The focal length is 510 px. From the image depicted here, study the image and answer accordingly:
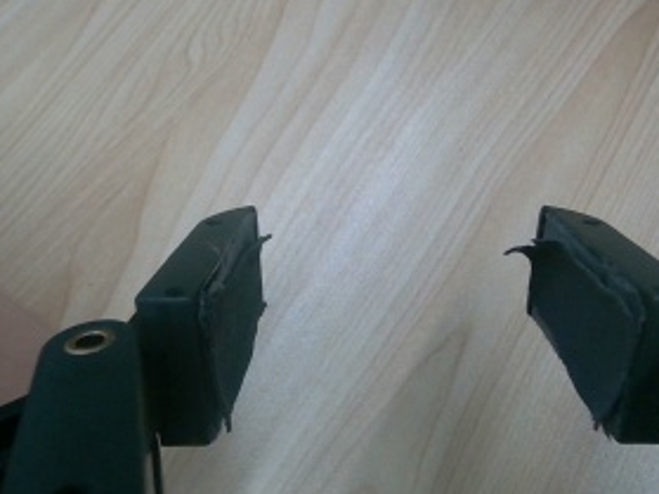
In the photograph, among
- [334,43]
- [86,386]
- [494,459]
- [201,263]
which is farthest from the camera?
[334,43]

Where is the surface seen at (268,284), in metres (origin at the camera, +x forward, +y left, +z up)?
(0.167, 0.019, -0.012)

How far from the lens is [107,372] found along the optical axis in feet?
0.228

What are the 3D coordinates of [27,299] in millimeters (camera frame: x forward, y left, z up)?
(189, 108, -19)

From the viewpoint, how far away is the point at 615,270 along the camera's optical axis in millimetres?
78

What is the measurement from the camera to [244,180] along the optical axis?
0.616ft

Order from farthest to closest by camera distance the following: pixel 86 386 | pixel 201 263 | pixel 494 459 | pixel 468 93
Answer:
pixel 468 93, pixel 494 459, pixel 201 263, pixel 86 386

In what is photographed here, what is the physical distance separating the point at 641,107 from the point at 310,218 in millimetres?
114

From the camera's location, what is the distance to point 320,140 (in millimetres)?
187

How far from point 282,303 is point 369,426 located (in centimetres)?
4.7

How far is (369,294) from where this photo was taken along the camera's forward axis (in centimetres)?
15.7

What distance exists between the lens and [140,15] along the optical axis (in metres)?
0.247

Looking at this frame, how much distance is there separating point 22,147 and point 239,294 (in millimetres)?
180

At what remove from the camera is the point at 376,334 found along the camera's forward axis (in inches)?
5.92

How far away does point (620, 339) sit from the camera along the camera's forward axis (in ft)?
0.250

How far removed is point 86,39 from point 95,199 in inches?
3.80

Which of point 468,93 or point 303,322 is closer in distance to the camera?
point 303,322

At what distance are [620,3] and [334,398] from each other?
171mm

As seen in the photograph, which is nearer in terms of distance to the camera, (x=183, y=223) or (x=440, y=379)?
(x=440, y=379)

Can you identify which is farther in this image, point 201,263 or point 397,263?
point 397,263

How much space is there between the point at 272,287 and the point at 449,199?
6.3cm

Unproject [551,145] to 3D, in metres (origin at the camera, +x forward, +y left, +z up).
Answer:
(0.162, -0.072, 0.033)

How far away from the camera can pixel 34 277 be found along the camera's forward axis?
0.193m
